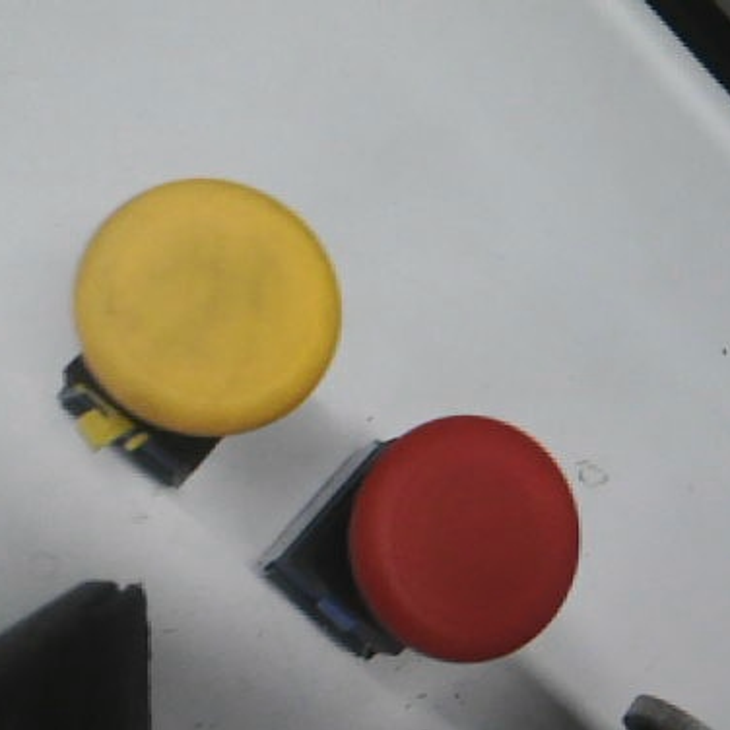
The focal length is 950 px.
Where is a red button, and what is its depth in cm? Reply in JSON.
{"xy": [463, 532], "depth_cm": 14.9}
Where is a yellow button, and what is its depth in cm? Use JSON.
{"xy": [208, 292], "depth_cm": 14.0}
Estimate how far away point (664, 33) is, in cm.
27.1
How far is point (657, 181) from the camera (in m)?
0.263
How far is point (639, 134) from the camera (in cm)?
26.3
